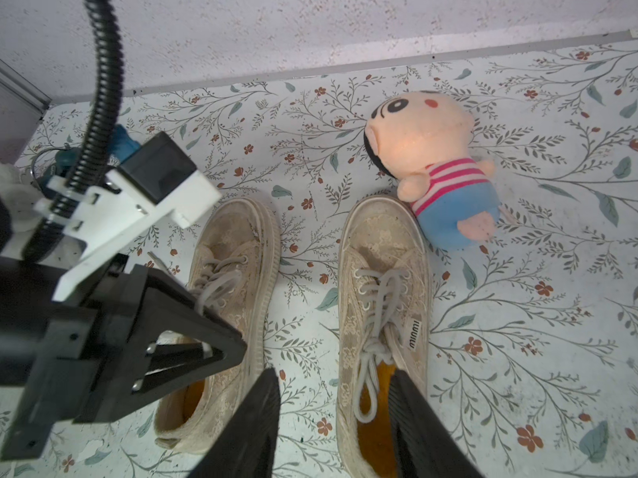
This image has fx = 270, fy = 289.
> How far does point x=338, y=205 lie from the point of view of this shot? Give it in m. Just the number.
0.352
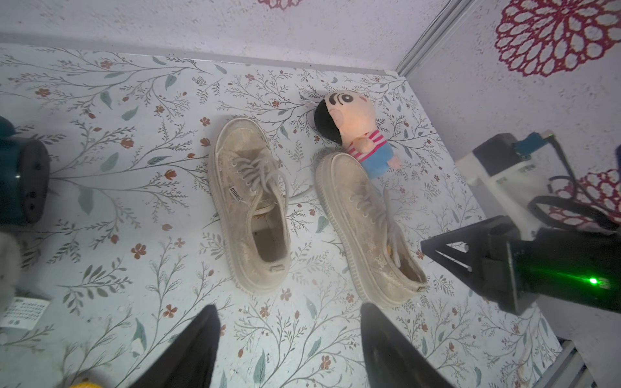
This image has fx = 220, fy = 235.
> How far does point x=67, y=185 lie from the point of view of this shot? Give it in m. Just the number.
0.270
